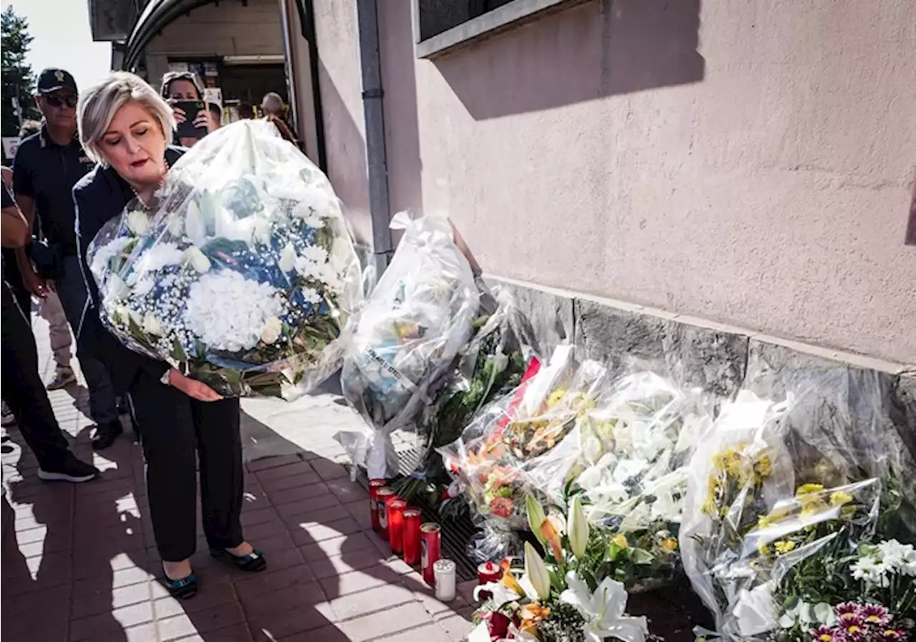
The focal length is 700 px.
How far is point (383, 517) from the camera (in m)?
3.164
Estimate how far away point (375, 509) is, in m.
3.242
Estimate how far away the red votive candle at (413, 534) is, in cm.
295.3
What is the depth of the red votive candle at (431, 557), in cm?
280.9
